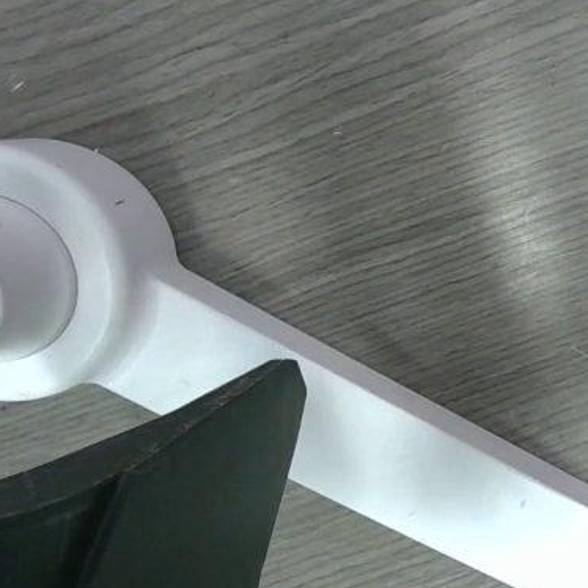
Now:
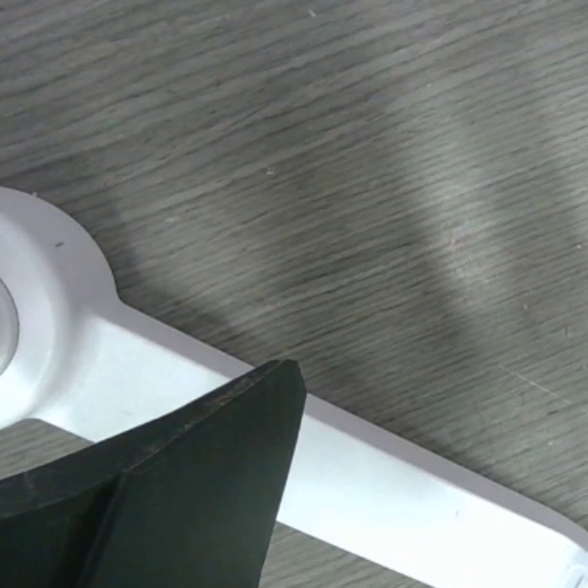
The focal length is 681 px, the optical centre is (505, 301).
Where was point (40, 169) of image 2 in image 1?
[103, 123]
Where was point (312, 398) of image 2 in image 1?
[372, 376]
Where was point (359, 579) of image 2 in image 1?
[416, 564]
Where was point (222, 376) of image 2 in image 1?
[282, 347]
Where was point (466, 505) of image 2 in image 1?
[533, 494]
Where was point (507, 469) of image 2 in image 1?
[575, 457]
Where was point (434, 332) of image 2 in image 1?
[504, 308]
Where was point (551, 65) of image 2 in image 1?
out of view
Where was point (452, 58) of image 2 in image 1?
[534, 12]
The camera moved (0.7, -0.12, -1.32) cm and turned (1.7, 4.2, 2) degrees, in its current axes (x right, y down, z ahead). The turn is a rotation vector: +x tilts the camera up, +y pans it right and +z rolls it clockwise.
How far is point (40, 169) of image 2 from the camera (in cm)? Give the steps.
In image 1: (103, 123)
Lens distortion: too large to triangulate
Estimated depth ≈ 17.1 cm
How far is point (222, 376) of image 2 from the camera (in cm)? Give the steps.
In image 1: (282, 347)
Lens distortion: small
Corrected for the turn = (282, 347) rotated by (-1.7, -4.2, -2) degrees = (227, 378)
Shift in x = 227 - 222 = 5 px, too small to triangulate
Estimated depth ≈ 17.0 cm
